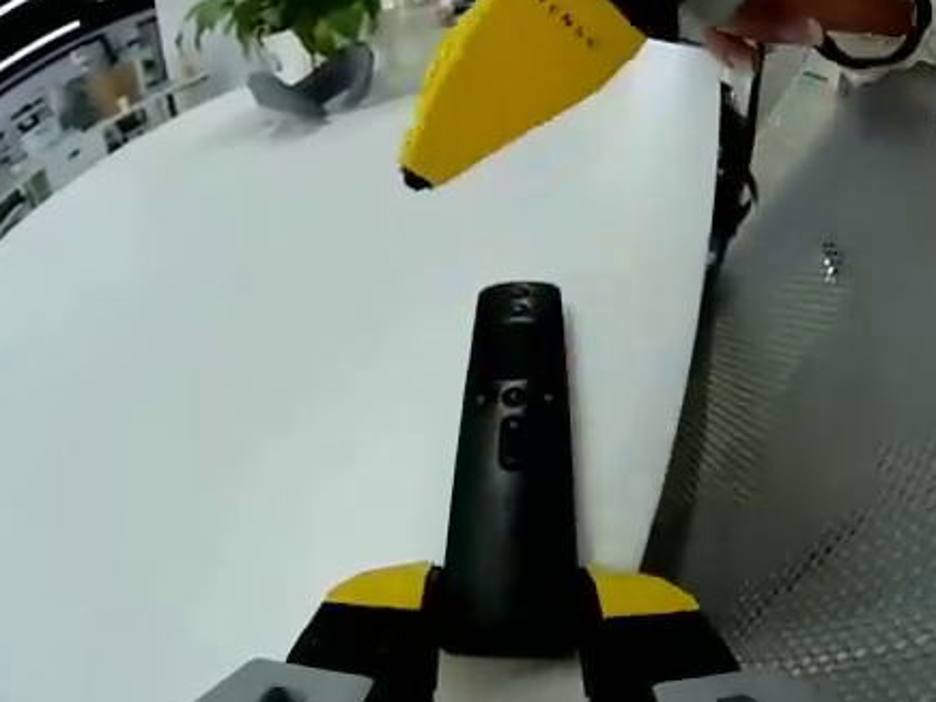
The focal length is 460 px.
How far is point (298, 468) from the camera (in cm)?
15.2
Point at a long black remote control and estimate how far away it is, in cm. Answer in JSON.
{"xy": [508, 580], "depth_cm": 10.5}
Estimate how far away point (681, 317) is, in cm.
20.6
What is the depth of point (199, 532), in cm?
12.8
